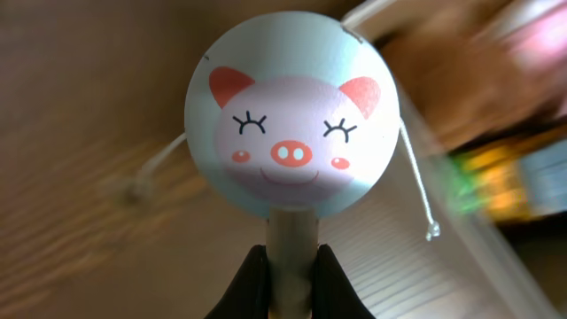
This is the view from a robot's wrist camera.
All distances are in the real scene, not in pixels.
The Euclidean distance from the spot at (527,301) to the spot at (98,175) measures 37 cm.
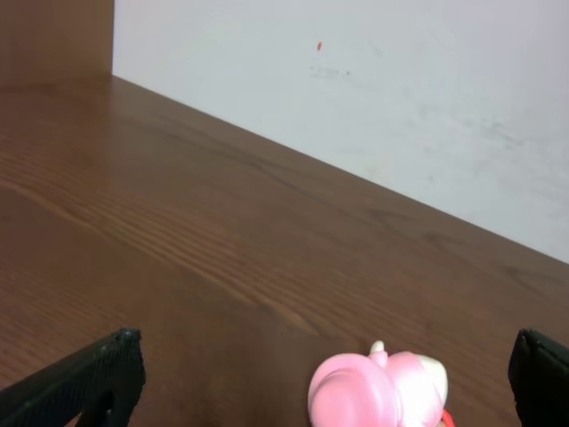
The Euclidean distance from the spot at (262,294) to the spot at (160,237) measures 12 cm.
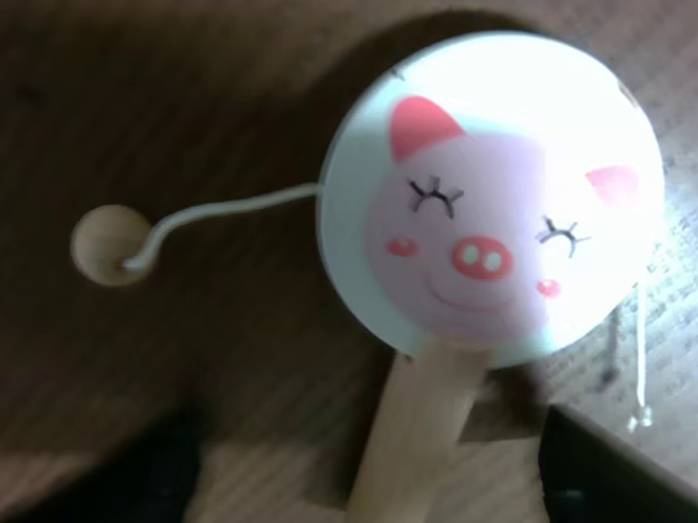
The Euclidean distance from the spot at (674,32) to the spot at (108,503) measures 10 cm.
